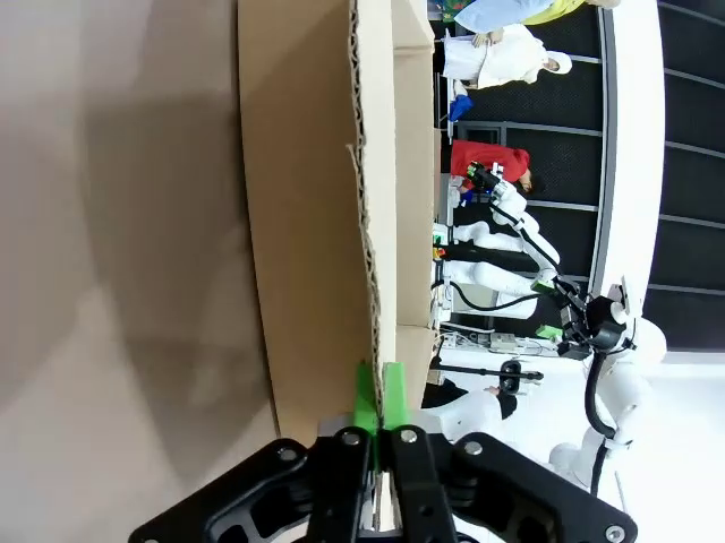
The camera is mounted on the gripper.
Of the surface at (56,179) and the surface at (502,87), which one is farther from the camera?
the surface at (502,87)
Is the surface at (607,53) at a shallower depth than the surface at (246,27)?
no
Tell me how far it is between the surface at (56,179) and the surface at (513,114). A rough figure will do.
about 4.6 metres
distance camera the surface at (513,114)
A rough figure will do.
about 4.0 metres
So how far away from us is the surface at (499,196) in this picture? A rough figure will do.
about 1.9 metres
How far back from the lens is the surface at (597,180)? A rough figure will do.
about 4.0 metres
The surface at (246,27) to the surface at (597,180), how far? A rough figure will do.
about 4.7 metres
